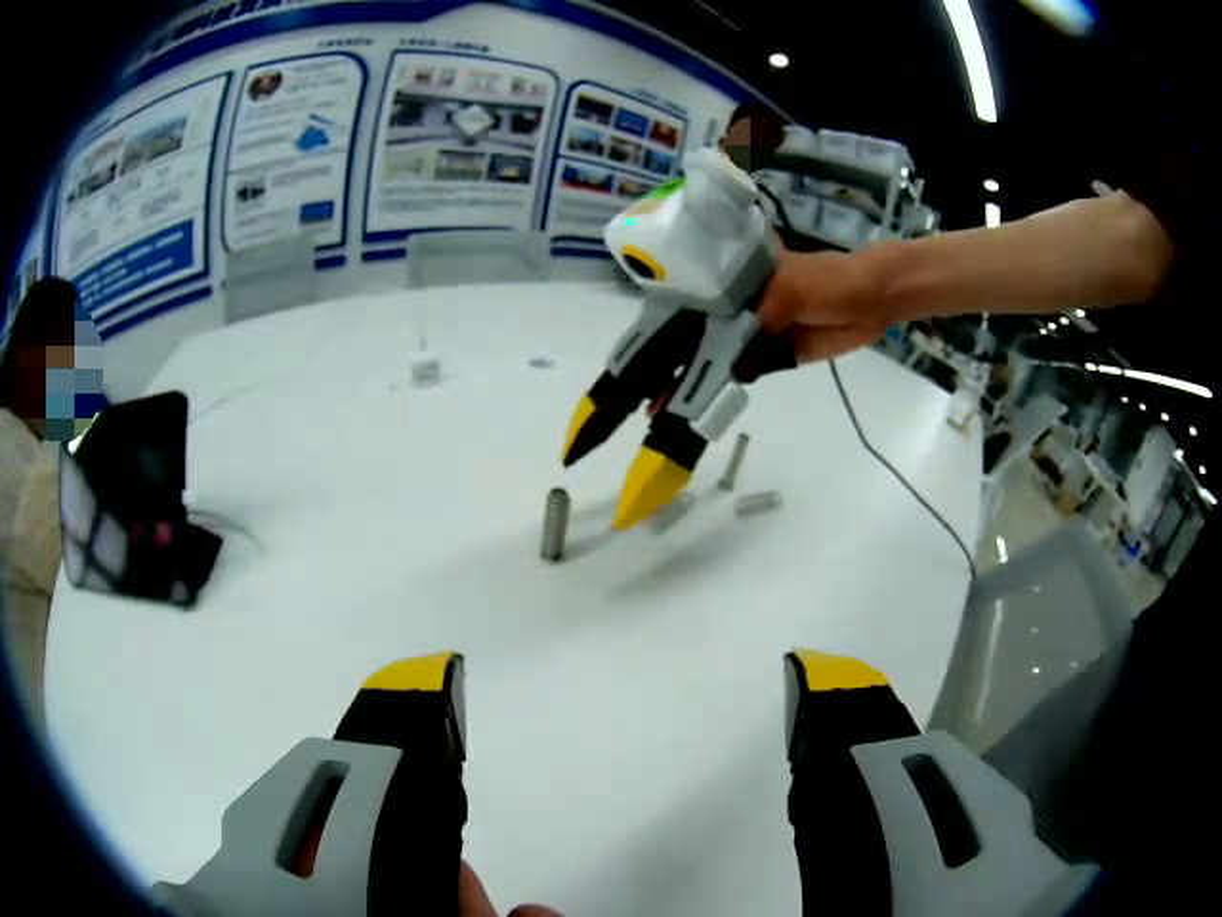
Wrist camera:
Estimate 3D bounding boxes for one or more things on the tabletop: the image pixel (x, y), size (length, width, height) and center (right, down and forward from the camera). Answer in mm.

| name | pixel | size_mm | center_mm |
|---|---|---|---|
| metal cylinder | [556, 511] | [14, 8, 56] | [-36, 48, 256] |

